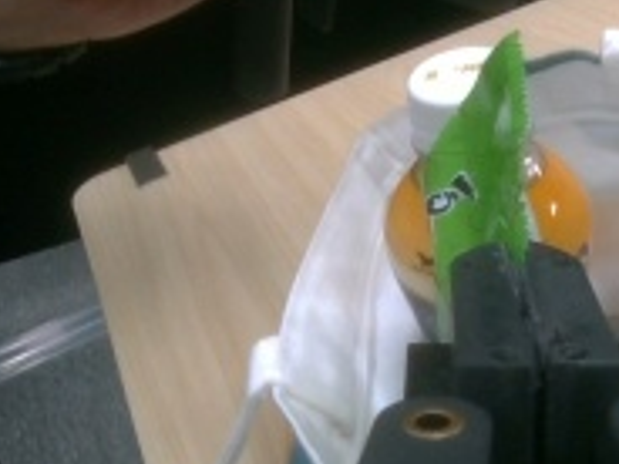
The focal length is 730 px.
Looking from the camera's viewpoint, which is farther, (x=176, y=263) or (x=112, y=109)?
(x=112, y=109)

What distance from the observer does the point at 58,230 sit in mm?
1376

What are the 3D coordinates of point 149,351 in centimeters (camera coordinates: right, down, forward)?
(-7.8, 6.0, 38.5)

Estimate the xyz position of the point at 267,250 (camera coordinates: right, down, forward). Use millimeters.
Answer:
(-22, 11, 424)

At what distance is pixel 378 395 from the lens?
0.230 meters

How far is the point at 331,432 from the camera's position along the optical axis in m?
0.217

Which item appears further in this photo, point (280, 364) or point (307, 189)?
point (307, 189)

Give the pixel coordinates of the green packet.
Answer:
(482, 159)

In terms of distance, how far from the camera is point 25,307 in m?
1.450

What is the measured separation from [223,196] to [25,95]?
2.798ft

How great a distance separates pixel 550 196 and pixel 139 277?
0.295 meters

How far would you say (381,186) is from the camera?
0.283 metres

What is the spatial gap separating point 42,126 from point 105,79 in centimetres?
12.6

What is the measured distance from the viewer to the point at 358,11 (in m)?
1.322

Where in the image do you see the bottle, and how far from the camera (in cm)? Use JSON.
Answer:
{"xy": [556, 210], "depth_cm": 18.8}

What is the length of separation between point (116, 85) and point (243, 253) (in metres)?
0.898

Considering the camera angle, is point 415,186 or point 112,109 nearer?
point 415,186

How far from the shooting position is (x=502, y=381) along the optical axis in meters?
0.075

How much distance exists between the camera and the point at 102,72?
1230 mm
